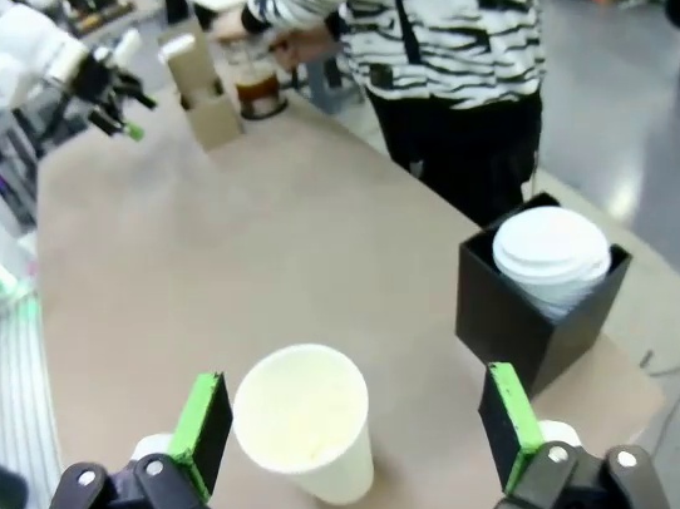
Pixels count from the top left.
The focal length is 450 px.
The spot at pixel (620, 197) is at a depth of 172cm.
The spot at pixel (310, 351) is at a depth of 31cm.
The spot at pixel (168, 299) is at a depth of 58cm.
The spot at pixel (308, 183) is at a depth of 70cm.
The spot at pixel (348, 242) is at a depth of 60cm.
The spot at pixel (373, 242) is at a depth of 59cm.
